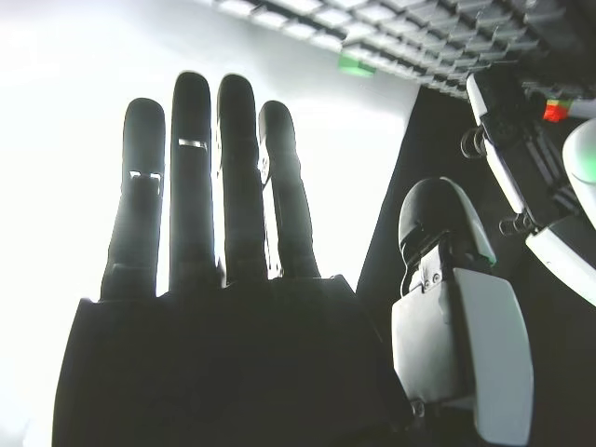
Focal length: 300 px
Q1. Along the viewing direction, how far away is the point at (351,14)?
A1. 14.5 centimetres.

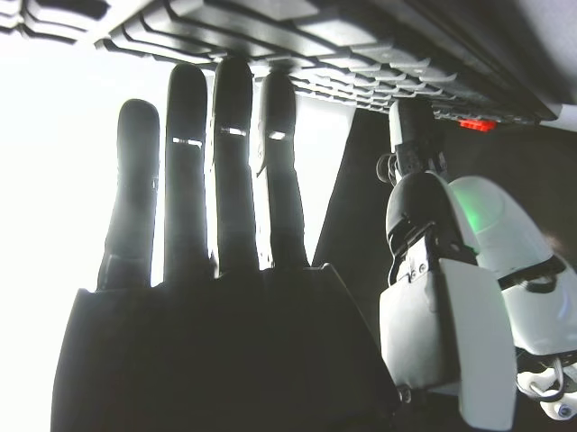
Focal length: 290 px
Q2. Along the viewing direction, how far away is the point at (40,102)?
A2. 24.5 centimetres.

